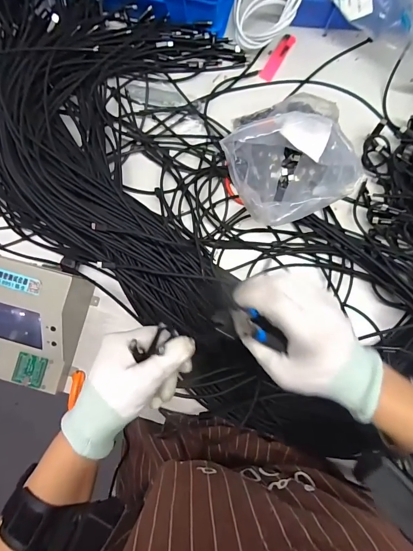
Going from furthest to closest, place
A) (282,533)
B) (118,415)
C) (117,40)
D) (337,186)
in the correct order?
(117,40) > (337,186) > (118,415) > (282,533)

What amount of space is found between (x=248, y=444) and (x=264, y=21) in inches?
23.81

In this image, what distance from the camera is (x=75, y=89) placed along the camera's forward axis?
0.473m

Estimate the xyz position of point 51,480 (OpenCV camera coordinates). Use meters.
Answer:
(-0.119, 0.158, 0.255)

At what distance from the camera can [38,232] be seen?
18.91 inches

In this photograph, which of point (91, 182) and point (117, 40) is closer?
point (91, 182)

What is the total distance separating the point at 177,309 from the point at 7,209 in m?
0.293

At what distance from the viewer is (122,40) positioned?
0.480 metres

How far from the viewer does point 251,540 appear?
178mm

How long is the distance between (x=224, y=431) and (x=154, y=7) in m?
0.608

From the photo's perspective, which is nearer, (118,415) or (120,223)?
(118,415)

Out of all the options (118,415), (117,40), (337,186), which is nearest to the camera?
(118,415)

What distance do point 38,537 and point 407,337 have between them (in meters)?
0.427

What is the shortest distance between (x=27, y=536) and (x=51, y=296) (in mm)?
235

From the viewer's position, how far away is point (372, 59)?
1.621ft

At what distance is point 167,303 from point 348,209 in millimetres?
291

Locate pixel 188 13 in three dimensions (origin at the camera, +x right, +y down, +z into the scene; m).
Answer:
(-0.027, -0.381, 0.476)

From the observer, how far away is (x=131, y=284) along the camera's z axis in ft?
1.385

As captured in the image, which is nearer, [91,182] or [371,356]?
[371,356]

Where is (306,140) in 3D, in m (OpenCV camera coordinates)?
(0.118, -0.161, 0.392)

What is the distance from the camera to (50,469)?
258 mm

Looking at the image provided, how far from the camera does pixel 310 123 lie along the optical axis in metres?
0.385

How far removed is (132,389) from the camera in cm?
25.4
